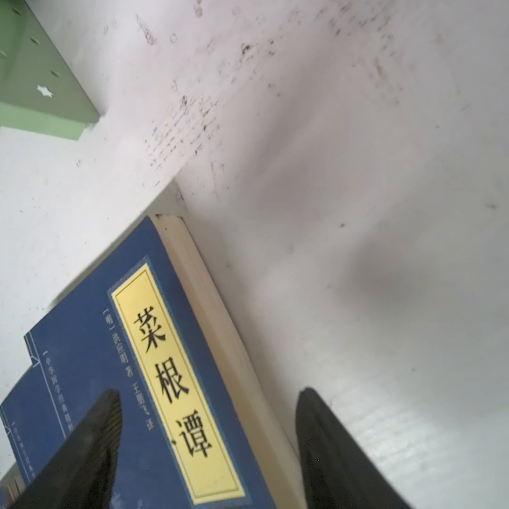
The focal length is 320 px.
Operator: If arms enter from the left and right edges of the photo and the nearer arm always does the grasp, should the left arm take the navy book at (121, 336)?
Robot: Yes
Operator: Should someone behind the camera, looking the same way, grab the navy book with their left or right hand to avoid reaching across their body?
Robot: Left
